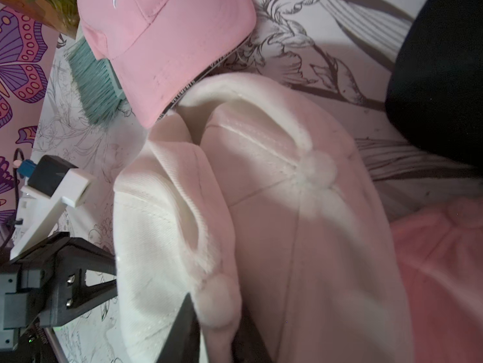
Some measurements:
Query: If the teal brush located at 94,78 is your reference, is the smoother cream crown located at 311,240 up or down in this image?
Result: down
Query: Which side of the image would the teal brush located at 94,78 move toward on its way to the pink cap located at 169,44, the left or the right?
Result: right
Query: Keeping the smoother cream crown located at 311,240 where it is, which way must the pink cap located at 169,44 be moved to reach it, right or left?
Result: right
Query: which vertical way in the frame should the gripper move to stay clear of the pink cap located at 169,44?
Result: down
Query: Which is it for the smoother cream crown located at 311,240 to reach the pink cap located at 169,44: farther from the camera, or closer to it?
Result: farther
